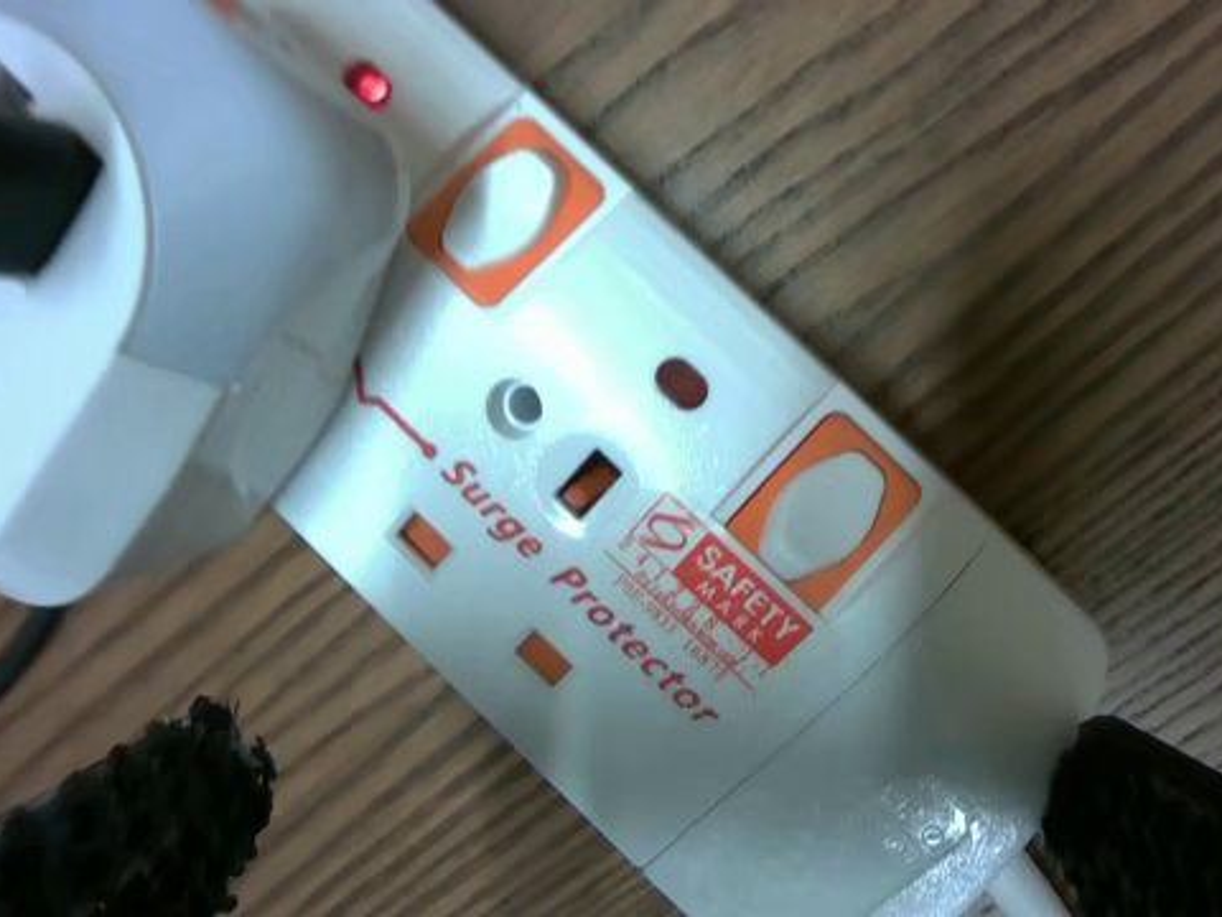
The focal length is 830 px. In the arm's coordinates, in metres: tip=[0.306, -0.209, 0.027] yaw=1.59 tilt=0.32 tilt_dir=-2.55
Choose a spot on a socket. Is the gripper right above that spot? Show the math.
Socket: pixel (625, 612)
Spot straight below the gripper: (682, 718)
Error right in the picture ≈ -0.008 m
Error up in the picture ≈ 0.013 m
Picture right, in the arm's axes = (cos(yaw), sin(yaw)) = (cos(1.59), sin(1.59)) = (-0.019, 1.000)
Picture up, in the arm's axes = (-sin(yaw), cos(yaw)) = (-1.000, -0.019)
Move = error right * picture right + error up * picture up = -0.008 * (-0.019, 1.000) + 0.013 * (-1.000, -0.019) = (-0.013, -0.008) m
New position = tip + move = (0.306, -0.209) + (-0.013, -0.008) = (0.293, -0.217) m
Length of the move = sqrt((-0.013)^2 + (-0.008)^2) = 0.015 m
Lined up (within 0.02 m)? 0.015 < 0.02, so yes
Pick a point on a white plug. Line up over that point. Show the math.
White plug: pixel (70, 304)
Spot straight below the gripper: (682, 718)
Error right in the picture ≈ -0.053 m
Error up in the picture ≈ 0.051 m
Picture right, in the arm's axes = (cos(yaw), sin(yaw)) = (cos(1.59), sin(1.59)) = (-0.019, 1.000)
Picture up, in the arm's axes = (-sin(yaw), cos(yaw)) = (-1.000, -0.019)
Move = error right * picture right + error up * picture up = -0.053 * (-0.019, 1.000) + 0.051 * (-1.000, -0.019) = (-0.050, -0.054) m
New position = tip + move = (0.306, -0.209) + (-0.050, -0.054) = (0.256, -0.263) m
Length of the move = sqrt((-0.050)^2 + (-0.054)^2) = 0.074 m
Lined up before moving (within 0.02 m)? 0.074 >= 0.02, so no
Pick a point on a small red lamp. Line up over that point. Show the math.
Small red lamp: pixel (372, 82)
Spot straight below the gripper: (682, 718)
Error right in the picture ≈ -0.040 m
Error up in the picture ≈ 0.079 m
Picture right, in the arm's axes = (cos(yaw), sin(yaw)) = (cos(1.59), sin(1.59)) = (-0.019, 1.000)
Picture up, in the arm's axes = (-sin(yaw), cos(yaw)) = (-1.000, -0.019)
Move = error right * picture right + error up * picture up = -0.040 * (-0.019, 1.000) + 0.079 * (-1.000, -0.019) = (-0.078, -0.042) m
New position = tip + move = (0.306, -0.209) + (-0.078, -0.042) = (0.228, -0.251) m
Length of the move = sqrt((-0.078)^2 + (-0.042)^2) = 0.089 m
Lined up before moving (within 0.02 m)? 0.089 >= 0.02, so no
